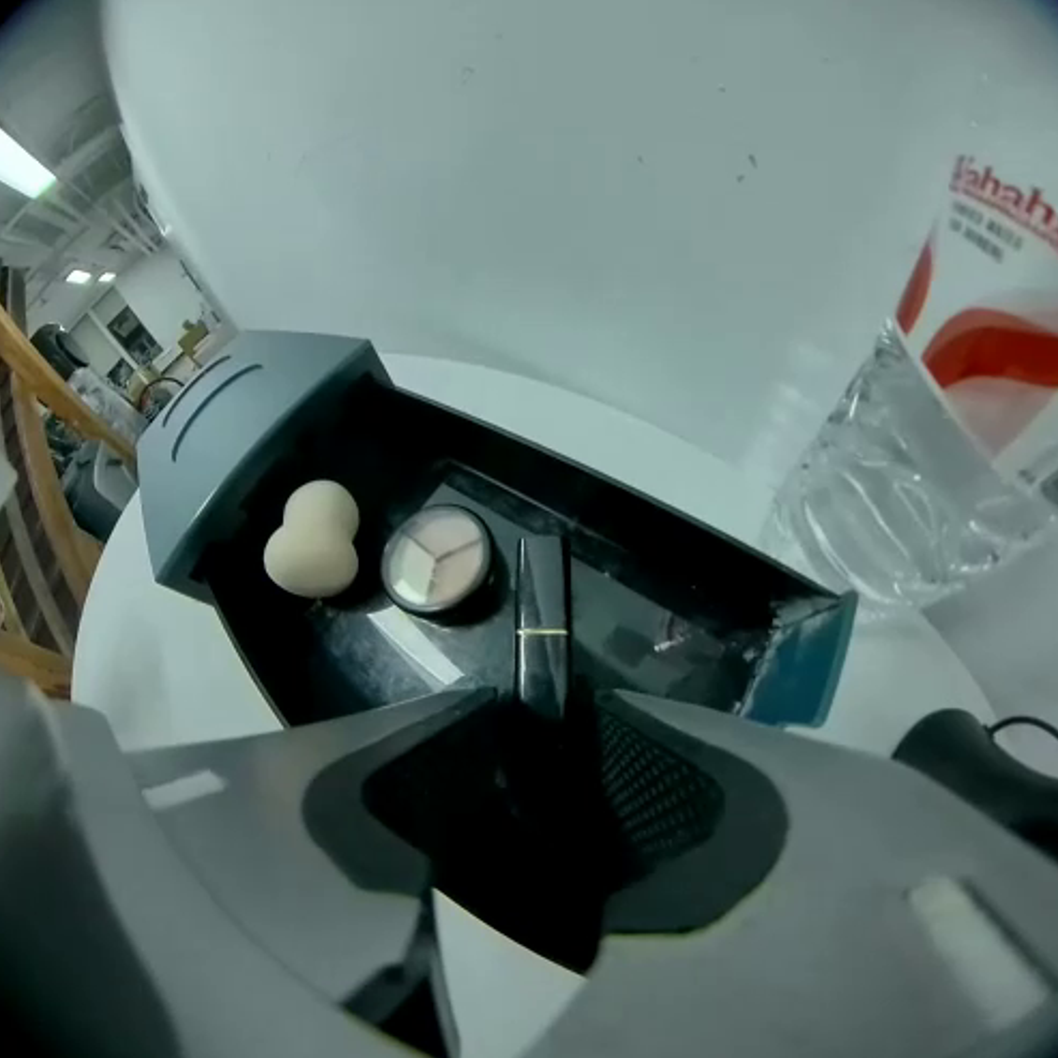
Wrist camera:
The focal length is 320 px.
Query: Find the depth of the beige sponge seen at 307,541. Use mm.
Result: 116mm.
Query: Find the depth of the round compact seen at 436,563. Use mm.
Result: 129mm.
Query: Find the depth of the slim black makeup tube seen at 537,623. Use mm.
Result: 113mm.
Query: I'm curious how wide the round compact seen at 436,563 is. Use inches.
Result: 1.9in.
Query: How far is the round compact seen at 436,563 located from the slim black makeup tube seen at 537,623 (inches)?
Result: 1.9in.
